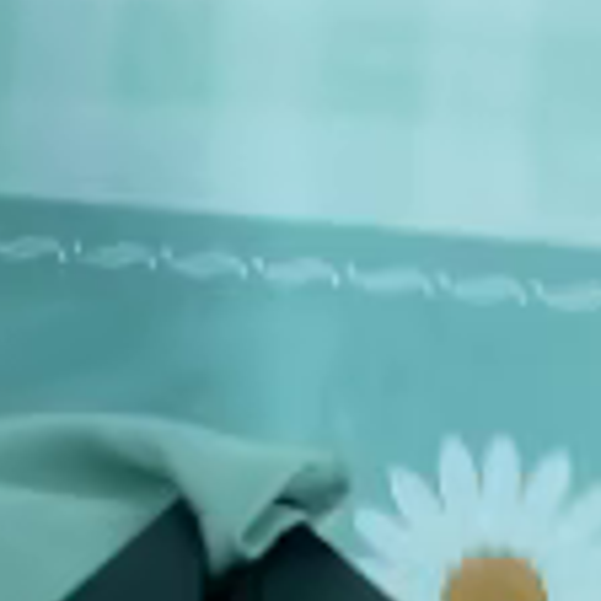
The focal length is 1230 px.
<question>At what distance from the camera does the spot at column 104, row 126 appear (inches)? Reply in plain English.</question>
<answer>18.6in, roughly.</answer>
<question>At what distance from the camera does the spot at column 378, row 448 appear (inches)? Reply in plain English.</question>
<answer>18.8in, roughly.</answer>
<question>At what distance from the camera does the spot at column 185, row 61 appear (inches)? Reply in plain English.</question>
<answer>18.6in, roughly.</answer>
